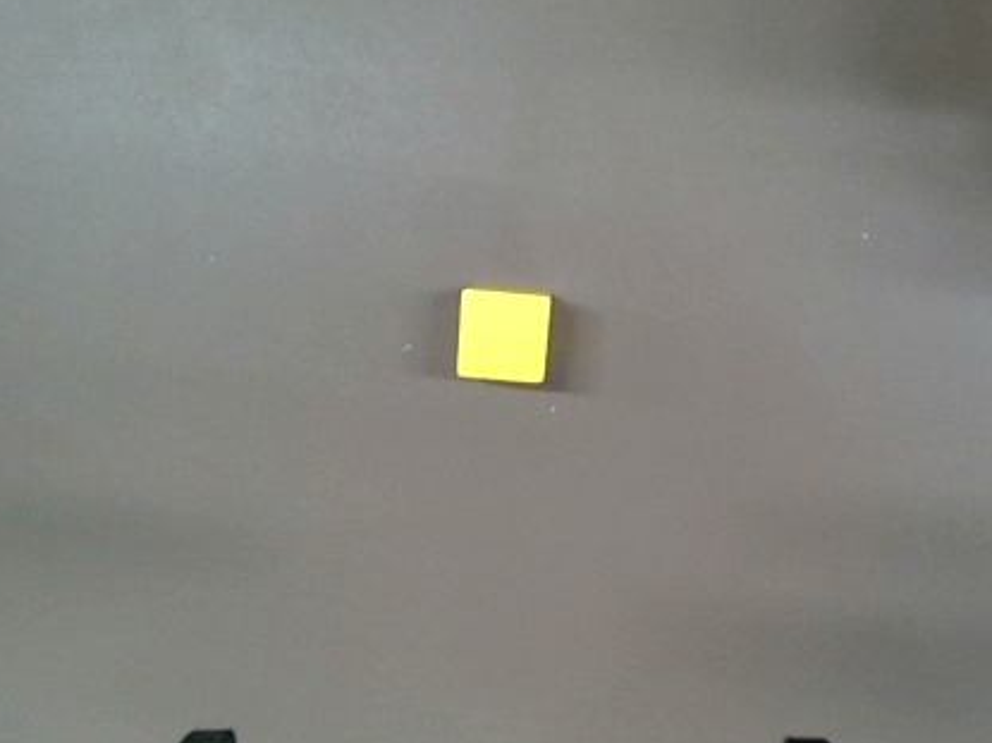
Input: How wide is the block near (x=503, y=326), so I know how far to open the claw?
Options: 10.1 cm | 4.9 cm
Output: 4.9 cm
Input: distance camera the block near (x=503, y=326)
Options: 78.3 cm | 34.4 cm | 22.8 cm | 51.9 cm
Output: 51.9 cm
